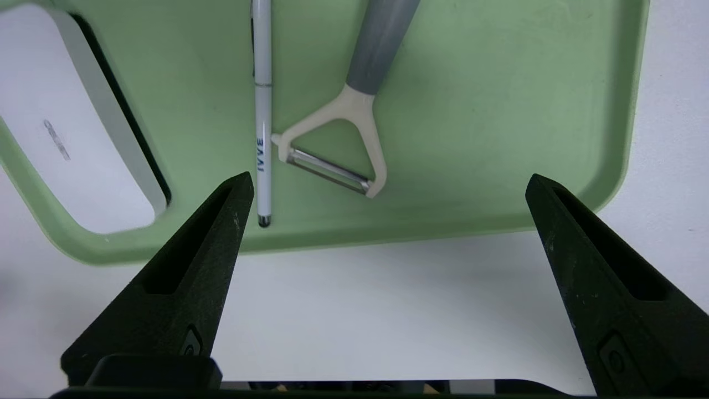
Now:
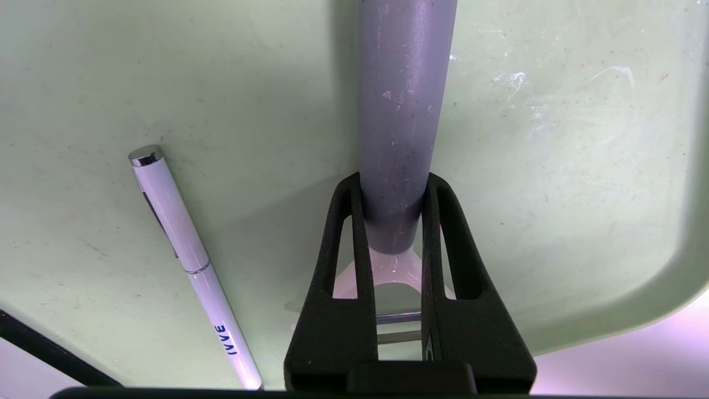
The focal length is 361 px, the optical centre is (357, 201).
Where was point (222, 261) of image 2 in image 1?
[279, 85]
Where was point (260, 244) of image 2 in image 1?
[308, 80]
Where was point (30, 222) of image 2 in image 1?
[174, 23]
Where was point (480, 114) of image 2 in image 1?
[470, 14]
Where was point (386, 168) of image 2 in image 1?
[404, 41]
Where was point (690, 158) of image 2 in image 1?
[606, 86]
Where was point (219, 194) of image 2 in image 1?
[296, 32]
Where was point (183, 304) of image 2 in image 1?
[240, 120]
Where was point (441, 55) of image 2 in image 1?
out of view
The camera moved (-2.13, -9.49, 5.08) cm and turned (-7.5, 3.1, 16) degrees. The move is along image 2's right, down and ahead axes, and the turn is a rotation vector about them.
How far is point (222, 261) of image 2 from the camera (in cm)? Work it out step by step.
Match in image 1: (279, 85)
Lens distortion: small
Without the rotation = (279, 85) rotated by (7.5, -3.1, -16) degrees = (216, 60)
Shift in y = 60 - 261 = -201 px
Pixels from centre = 60 - 201 = -141 px
Depth = (focal length * move down - pixels from centre * move ahead) / shift = (361 * (-9.49) - (-141) * 5.08) / (-201) = (-3425.89 - (-716.28)) / (-201) = -2709.61 / (-201) = 13.5 cm
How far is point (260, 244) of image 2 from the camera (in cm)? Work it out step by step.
Match in image 1: (308, 80)
Lens distortion: small
Without the rotation = (308, 80) rotated by (7.5, -3.1, -16) degrees = (245, 46)
Shift in y = 46 - 244 = -198 px
Pixels from centre = 46 - 201 = -155 px
Depth = (focal length * move down - pixels from centre * move ahead) / shift = (361 * (-9.49) - (-155) * 5.08) / (-198) = (-3425.89 - (-787.4)) / (-198) = -2638.49 / (-198) = 13.3 cm
